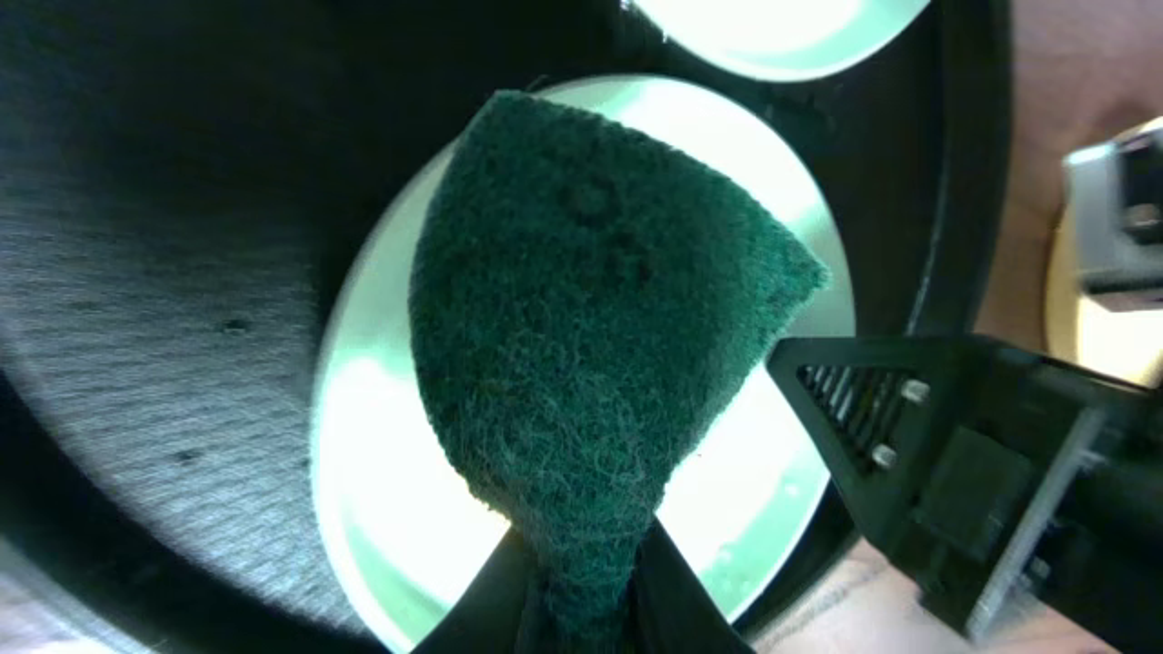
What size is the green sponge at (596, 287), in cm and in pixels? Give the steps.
True size ≈ 5.3 cm
Edges: (474, 492), (677, 152)
Apparent size = √((677 - 474)² + (492 - 152)²) = 396 px
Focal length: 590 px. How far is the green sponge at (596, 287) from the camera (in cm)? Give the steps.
Distance from the camera = focal length · true size / apparent size = 590 · 5.3 / 396 = 7.9 cm
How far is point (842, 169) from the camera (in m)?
0.23
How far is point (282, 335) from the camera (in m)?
0.14
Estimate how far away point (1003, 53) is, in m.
0.25
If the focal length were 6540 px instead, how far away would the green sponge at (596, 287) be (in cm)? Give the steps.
Distance from the camera = focal length · true size / apparent size = 6540 · 5.3 / 396 = 87.5 cm
